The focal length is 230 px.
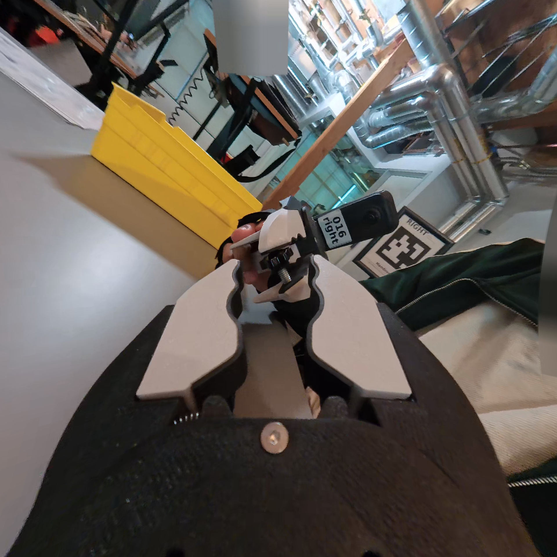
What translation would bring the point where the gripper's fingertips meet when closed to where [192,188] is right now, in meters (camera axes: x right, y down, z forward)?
(-0.134, -0.133, 0.226)

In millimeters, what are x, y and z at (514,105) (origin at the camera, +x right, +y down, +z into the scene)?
(1928, -1416, 1909)

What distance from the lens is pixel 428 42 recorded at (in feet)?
6.72

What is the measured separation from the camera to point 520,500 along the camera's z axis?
20.0 cm

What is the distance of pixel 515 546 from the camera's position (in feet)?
0.13

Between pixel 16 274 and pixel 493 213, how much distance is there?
143.31 inches

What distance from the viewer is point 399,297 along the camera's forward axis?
404 millimetres

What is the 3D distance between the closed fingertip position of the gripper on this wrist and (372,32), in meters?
3.32

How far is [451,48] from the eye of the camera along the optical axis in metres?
2.35

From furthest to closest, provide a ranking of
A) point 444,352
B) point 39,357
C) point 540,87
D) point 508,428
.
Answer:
point 540,87 → point 444,352 → point 508,428 → point 39,357

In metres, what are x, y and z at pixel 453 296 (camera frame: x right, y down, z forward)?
(0.247, 0.025, 0.330)

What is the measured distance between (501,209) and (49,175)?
3.76 meters

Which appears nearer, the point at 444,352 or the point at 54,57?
the point at 444,352

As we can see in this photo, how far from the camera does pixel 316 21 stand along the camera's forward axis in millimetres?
3526

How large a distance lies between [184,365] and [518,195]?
387.0 centimetres

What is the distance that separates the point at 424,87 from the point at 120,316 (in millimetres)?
2986

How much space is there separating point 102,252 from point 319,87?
5.61m

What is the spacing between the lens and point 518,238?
7.735 ft

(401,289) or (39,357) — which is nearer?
(39,357)

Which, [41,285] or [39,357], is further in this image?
[41,285]

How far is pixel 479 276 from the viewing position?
0.34 metres

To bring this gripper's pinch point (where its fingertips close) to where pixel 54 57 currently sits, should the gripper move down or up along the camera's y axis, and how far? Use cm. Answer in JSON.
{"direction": "up", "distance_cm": 203.2}

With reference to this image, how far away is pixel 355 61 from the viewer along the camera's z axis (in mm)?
3172

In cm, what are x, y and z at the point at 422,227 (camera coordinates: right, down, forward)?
(59.0, -20.7, 95.5)

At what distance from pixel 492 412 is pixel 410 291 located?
0.19 metres

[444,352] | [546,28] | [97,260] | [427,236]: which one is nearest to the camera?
[97,260]

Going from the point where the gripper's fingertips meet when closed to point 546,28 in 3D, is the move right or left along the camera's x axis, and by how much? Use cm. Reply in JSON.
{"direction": "right", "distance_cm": 224.9}
